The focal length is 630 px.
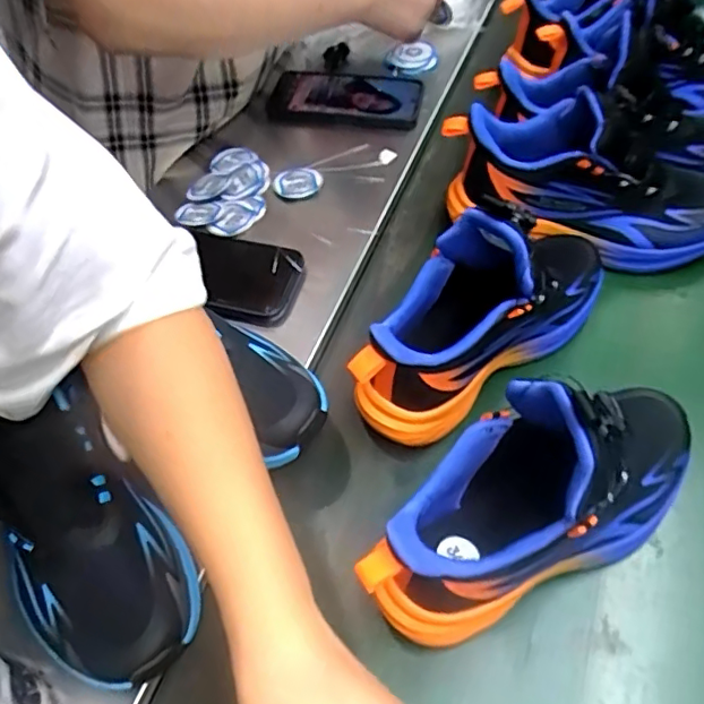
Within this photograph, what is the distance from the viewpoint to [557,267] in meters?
0.505

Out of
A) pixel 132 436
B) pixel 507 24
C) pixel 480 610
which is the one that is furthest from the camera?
pixel 507 24

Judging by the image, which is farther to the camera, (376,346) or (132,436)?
(376,346)

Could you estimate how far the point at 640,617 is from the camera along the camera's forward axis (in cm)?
40.0

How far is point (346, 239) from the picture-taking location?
0.583m

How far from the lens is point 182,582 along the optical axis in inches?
14.43

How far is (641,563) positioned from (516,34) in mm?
593

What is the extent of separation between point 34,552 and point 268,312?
25.1 centimetres

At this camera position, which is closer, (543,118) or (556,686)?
(556,686)

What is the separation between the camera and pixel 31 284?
0.259 meters

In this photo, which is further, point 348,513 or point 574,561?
point 348,513

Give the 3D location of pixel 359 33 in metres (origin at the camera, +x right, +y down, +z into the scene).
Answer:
(0.009, -0.405, 0.802)

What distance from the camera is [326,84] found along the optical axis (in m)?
0.737

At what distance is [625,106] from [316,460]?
0.372 m

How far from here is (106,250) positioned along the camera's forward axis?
0.927 feet

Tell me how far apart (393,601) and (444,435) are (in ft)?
0.460

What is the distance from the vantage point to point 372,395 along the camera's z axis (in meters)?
0.452

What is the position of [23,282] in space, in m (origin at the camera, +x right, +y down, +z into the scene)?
(-0.134, -0.028, 0.257)

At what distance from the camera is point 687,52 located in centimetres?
64.0

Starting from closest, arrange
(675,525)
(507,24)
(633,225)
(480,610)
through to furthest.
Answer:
(480,610) < (675,525) < (633,225) < (507,24)

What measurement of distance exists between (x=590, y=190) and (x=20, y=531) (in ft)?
1.591

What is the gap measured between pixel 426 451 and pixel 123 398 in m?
0.240

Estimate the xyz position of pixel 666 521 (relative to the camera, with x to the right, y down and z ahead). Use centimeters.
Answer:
(21.5, 11.6, 43.2)
